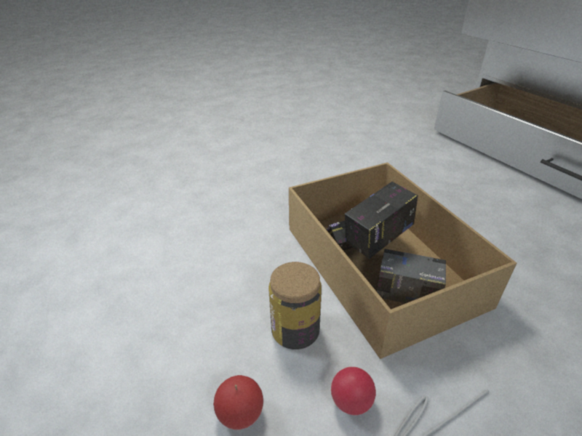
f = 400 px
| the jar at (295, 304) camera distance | 61.5 centimetres |
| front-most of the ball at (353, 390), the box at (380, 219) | the ball |
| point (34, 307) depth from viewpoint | 76.9 centimetres |
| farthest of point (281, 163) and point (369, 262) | point (281, 163) |
